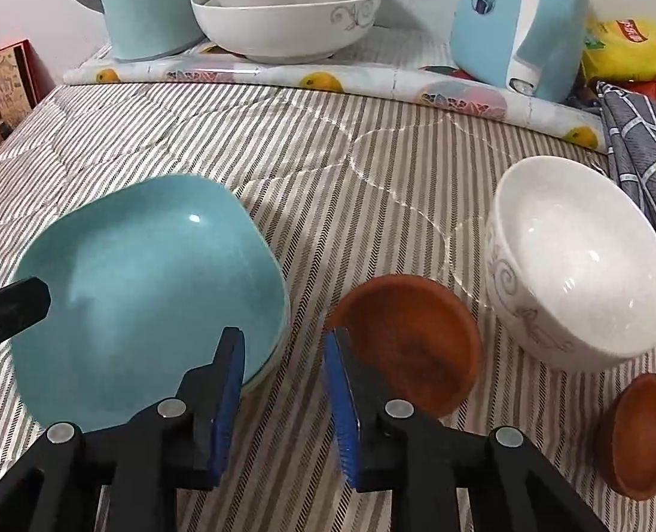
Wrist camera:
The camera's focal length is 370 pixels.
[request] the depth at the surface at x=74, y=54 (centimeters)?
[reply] 48.5cm
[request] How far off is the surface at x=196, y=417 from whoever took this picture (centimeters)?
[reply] 7.5cm
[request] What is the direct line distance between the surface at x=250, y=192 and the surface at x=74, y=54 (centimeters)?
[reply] 59.6cm
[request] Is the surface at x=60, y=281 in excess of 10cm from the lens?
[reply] yep
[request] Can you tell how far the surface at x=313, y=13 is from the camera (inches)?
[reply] 9.7in
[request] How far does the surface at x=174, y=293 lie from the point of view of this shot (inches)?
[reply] 7.4in
